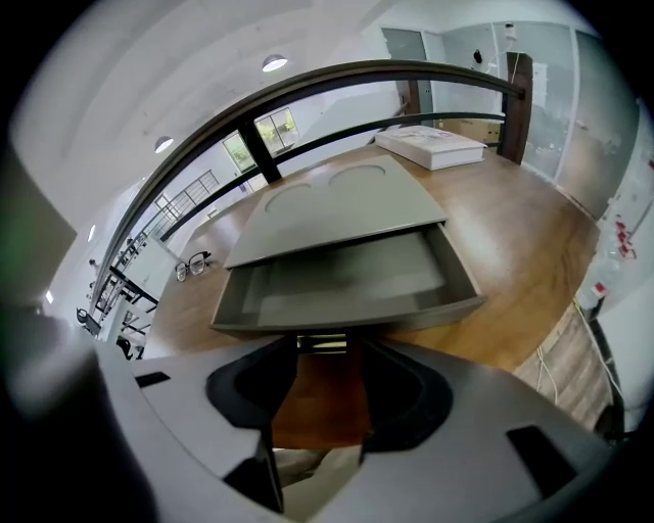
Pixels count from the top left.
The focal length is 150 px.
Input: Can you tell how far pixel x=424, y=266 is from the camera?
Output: 127 mm
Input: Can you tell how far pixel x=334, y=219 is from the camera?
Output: 159 mm
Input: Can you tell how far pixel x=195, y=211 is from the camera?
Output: 549 mm
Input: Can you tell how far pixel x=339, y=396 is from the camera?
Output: 101 mm
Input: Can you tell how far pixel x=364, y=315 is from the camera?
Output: 122 mm
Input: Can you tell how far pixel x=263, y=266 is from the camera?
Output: 204 mm
